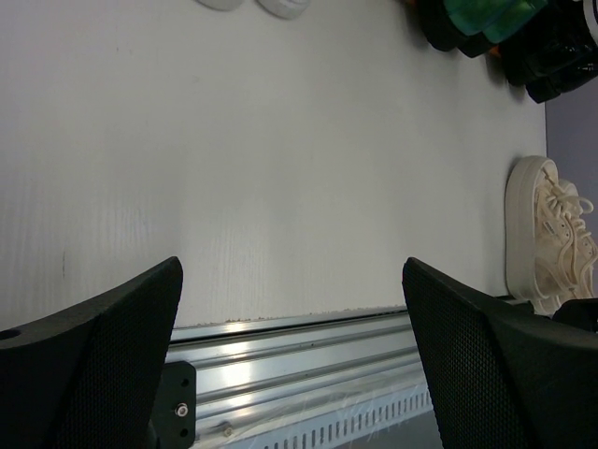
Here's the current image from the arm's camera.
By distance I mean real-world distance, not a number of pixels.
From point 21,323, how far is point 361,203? 13.1 in
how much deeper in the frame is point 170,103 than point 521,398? 9.3 in
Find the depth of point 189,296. 12.3 in
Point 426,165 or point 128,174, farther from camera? point 426,165
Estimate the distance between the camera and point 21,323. 9.7 in
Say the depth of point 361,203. 17.0 in
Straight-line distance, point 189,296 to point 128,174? 4.4 in
